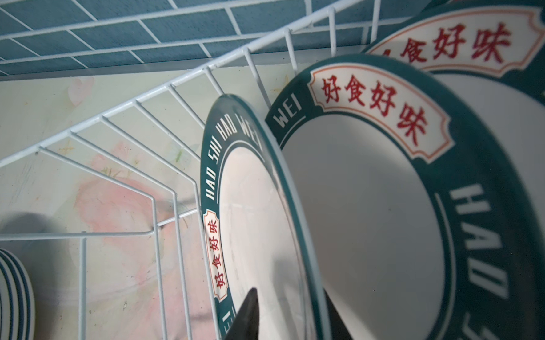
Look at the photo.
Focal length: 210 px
The distance between the lens and the surface at (451, 37) is 9.2 centimetres.
Going straight from the surface at (451, 37) to the surface at (509, 51) covers 2.2 centimetres.
The surface at (66, 92) sits 35.9 centimetres from the camera.
